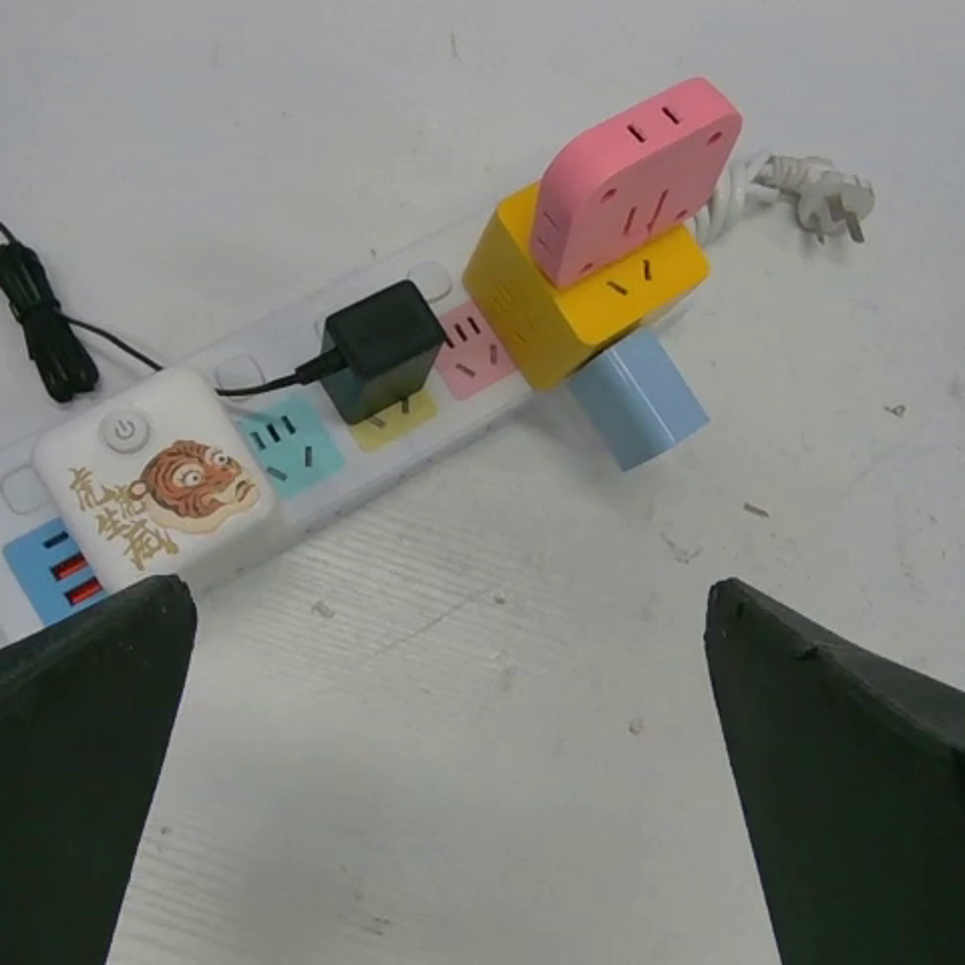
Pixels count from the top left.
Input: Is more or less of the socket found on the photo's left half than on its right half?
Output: More
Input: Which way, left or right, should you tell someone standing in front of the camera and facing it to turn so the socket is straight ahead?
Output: Right
